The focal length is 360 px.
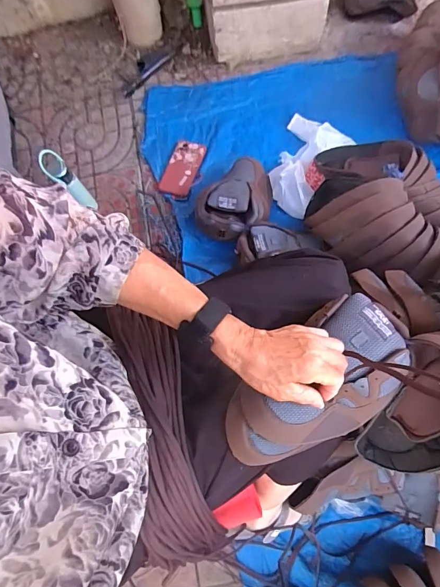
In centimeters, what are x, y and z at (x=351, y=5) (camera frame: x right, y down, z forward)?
(39.5, -82.1, 121.7)

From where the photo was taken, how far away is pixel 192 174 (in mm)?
1024

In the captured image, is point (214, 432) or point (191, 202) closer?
point (214, 432)

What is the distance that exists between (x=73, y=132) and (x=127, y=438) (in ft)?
3.534

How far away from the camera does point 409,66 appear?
0.969m

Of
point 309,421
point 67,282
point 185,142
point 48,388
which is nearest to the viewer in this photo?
point 48,388

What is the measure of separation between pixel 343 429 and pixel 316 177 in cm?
73.6

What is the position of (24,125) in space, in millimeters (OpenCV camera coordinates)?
(-550, -456, 1166)

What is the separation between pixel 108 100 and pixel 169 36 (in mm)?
262

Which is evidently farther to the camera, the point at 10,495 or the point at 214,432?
the point at 214,432

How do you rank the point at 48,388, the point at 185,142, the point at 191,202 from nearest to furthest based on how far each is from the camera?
the point at 48,388
the point at 191,202
the point at 185,142

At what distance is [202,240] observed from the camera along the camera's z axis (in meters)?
0.938

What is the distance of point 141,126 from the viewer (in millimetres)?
1122

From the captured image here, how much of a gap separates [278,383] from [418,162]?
674mm

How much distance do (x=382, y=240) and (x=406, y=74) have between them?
539 mm

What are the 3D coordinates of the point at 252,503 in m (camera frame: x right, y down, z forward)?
(0.047, 0.307, 0.474)

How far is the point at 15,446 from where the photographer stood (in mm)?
212

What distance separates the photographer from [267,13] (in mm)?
1094

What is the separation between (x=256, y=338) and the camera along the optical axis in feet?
1.115

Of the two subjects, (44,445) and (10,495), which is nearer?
(10,495)

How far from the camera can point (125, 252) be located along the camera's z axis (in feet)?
1.075

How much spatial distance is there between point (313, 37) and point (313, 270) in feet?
3.178

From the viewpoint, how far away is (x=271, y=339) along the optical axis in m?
0.343
